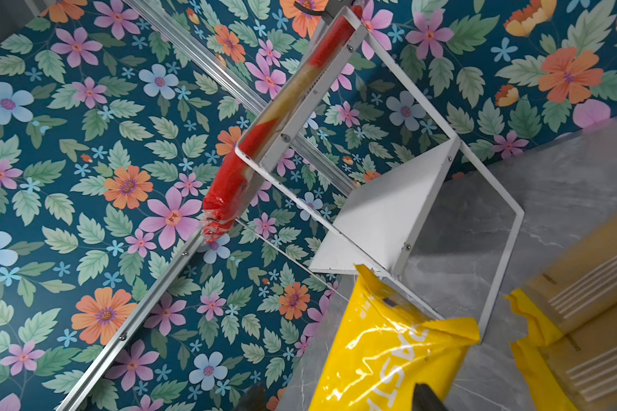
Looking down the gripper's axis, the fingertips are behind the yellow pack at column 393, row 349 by 6.2 cm.
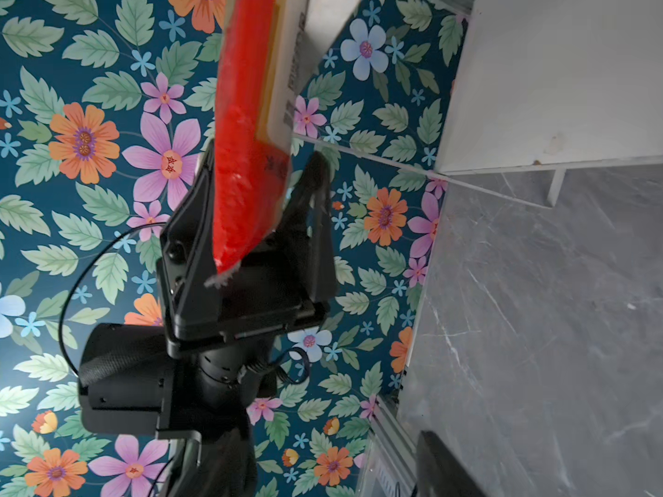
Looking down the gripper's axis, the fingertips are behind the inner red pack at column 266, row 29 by 6.4 cm.
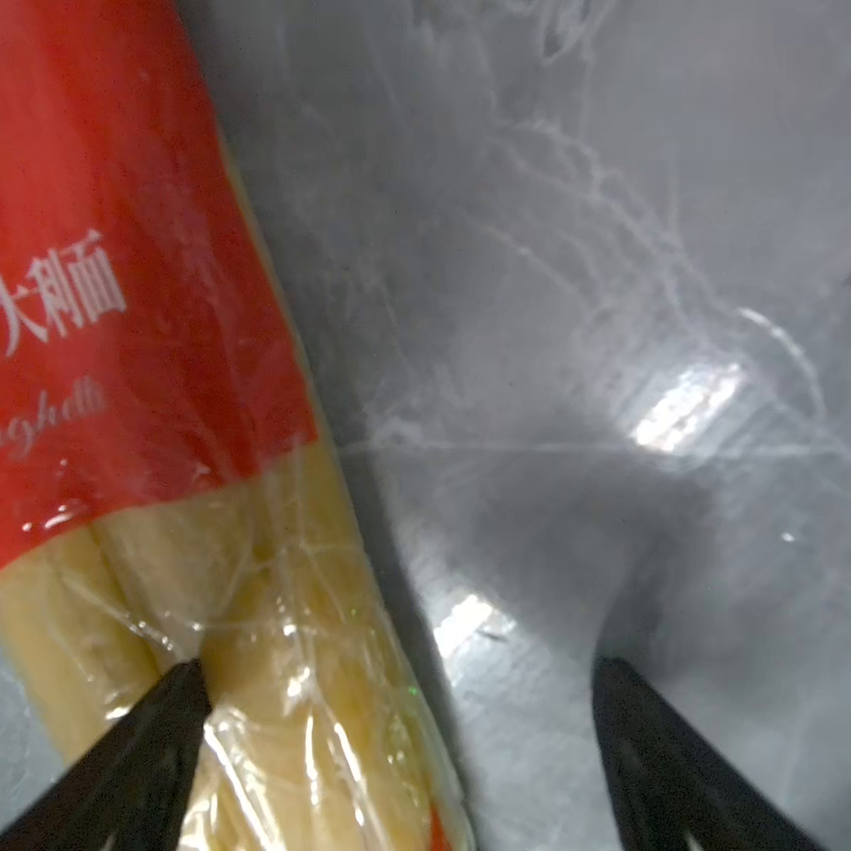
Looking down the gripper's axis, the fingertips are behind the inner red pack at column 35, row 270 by 1.4 cm.
